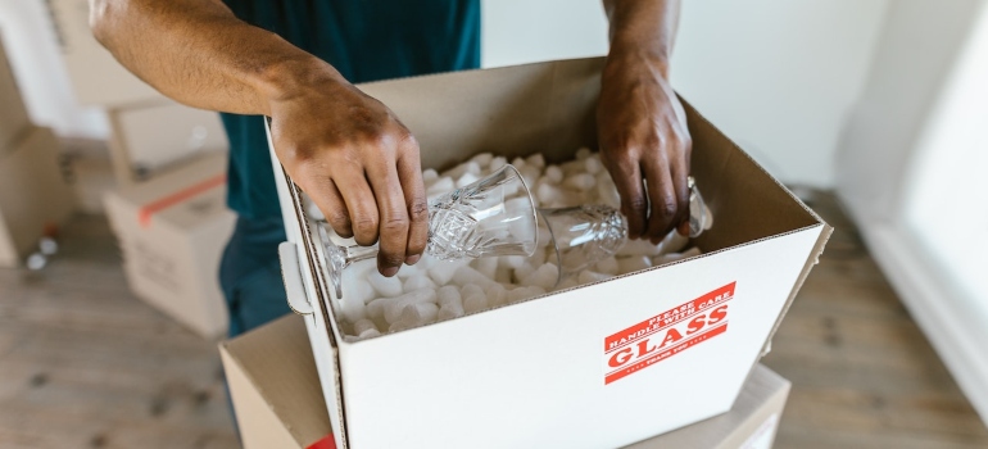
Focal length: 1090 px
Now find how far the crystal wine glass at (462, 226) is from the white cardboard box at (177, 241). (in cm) Approx. 107 cm.
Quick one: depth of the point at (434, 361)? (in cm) Approx. 68 cm.
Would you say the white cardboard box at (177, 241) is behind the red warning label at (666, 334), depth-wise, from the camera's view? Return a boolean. True
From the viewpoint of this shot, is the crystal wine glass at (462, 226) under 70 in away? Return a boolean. True
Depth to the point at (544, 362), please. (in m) Approx. 0.73 m.
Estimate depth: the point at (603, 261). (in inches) Approx. 36 in.
